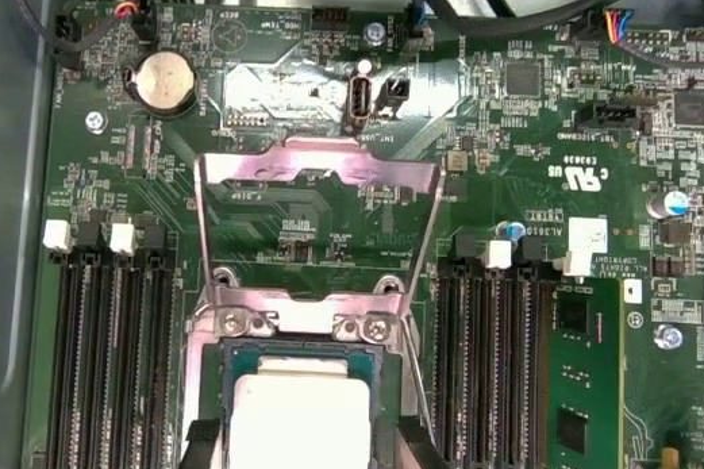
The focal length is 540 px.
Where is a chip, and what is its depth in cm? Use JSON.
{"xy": [569, 422], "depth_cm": 15.7}
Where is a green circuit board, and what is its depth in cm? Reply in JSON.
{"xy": [488, 111], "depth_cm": 18.4}
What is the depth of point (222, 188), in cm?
18.2
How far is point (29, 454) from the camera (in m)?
0.17
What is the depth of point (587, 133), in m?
0.18
